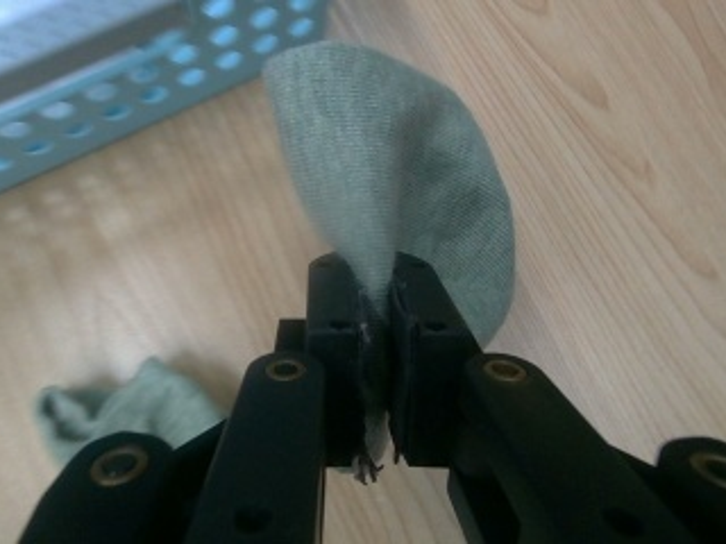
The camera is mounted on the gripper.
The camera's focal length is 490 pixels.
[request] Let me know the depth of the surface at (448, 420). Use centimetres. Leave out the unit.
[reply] 7.9
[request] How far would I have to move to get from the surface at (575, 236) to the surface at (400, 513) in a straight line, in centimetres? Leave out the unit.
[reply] 13.0
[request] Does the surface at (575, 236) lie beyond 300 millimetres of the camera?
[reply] no
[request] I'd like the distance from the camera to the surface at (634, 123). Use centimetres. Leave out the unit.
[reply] 22.4
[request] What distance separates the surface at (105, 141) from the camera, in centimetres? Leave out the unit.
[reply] 18.3
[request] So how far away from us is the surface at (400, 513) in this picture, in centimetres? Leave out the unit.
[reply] 18.4
